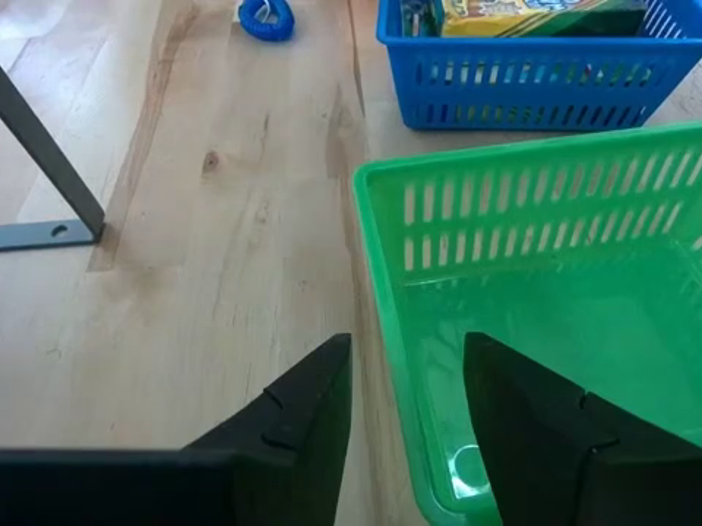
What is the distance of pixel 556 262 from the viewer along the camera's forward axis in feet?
0.637

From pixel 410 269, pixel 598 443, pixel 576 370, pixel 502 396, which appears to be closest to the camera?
pixel 598 443

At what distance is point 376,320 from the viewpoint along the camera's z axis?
0.183 m

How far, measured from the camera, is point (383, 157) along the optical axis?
0.790 feet

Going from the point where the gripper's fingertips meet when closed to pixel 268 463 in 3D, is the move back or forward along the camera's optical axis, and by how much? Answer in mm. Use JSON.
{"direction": "back", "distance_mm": 65}

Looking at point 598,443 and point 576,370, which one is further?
point 576,370

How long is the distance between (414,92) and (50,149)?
15.7 cm

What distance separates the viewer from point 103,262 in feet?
0.686

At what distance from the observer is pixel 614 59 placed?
20.2cm

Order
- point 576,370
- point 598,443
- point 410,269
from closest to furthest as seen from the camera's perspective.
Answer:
point 598,443 → point 576,370 → point 410,269

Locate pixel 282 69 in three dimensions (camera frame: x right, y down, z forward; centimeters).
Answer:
(-4.2, -12.0, 29.6)

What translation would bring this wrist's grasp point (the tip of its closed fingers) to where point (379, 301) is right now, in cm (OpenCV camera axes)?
(-0.6, -1.0, 1.7)

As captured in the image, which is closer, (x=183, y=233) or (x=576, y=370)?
(x=576, y=370)

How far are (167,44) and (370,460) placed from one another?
30.0cm

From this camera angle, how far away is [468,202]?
0.574ft

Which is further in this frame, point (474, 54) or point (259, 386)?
point (474, 54)

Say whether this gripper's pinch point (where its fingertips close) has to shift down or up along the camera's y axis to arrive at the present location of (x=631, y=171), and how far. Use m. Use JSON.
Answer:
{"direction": "up", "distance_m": 0.054}

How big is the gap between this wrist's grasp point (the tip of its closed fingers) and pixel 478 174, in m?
0.081

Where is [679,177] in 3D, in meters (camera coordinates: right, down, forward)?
(0.125, -0.032, 0.174)

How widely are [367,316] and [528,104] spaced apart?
134 mm

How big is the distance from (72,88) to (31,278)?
14.8cm

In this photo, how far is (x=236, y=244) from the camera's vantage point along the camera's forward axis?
21.1cm

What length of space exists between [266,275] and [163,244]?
5.2 centimetres

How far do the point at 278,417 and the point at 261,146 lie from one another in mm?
206

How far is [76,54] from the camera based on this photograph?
31.9 cm

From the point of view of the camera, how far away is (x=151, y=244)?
0.701ft

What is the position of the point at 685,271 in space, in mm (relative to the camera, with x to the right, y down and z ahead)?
(137, 3, 188)
